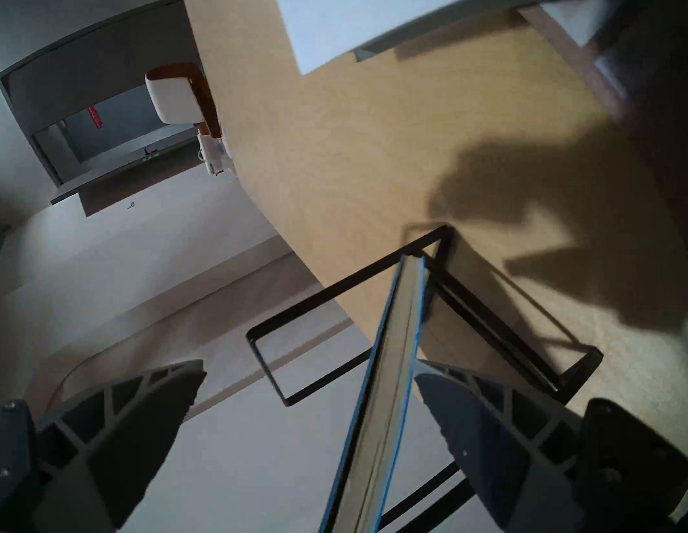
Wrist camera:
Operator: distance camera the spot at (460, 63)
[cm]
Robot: Roughly 14.2 cm from the viewpoint.
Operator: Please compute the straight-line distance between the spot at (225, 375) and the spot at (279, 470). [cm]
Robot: That's roughly 61.7 cm.
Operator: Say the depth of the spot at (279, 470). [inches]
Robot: Its depth is about 39.4 in.
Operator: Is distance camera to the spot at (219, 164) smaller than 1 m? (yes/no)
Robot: No.
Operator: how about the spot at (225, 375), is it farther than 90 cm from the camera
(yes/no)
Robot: Yes.
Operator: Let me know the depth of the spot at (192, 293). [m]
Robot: Its depth is about 1.744 m.
